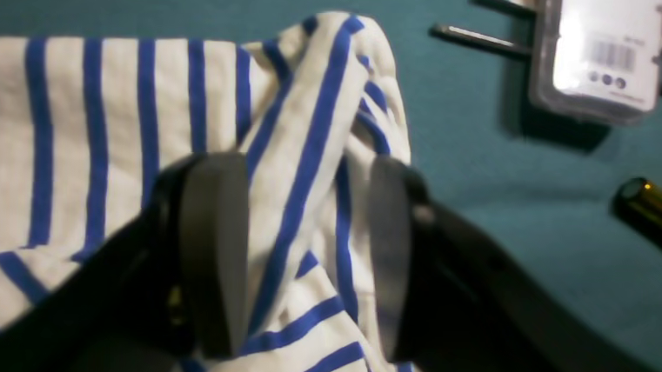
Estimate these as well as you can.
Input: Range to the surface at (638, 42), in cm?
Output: 20.2 centimetres
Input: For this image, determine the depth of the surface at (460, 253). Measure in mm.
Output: 80 millimetres
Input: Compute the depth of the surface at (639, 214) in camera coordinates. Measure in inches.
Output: 8.6 inches
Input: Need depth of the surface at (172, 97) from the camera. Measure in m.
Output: 0.175 metres
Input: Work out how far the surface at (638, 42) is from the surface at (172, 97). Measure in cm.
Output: 18.5 centimetres
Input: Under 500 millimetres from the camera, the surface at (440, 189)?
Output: yes
